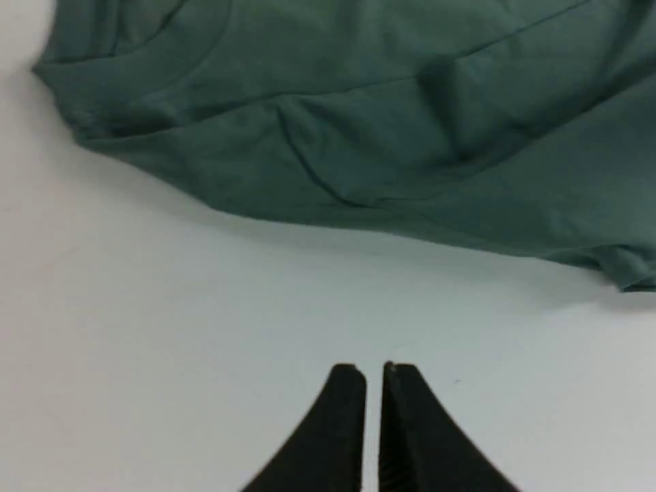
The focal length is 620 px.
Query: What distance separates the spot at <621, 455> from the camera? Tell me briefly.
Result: Measured from the camera, the spot at <621, 455> is 35.5 cm away.
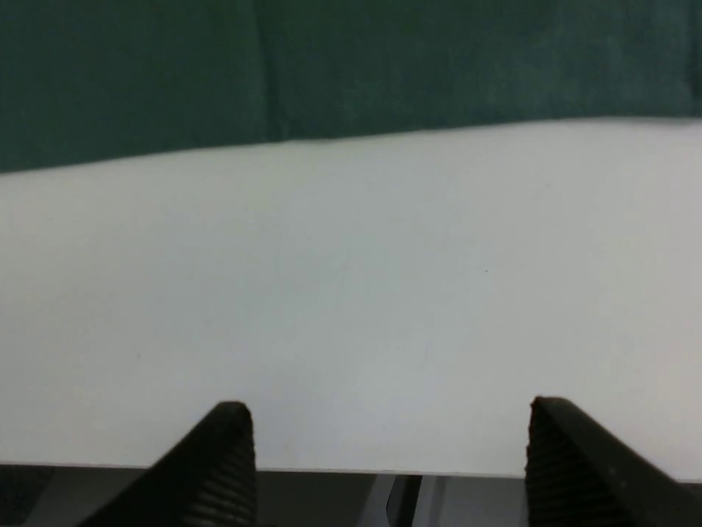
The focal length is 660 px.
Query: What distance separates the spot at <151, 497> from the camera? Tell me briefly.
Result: Measured from the camera, the spot at <151, 497> is 8.3 cm away.
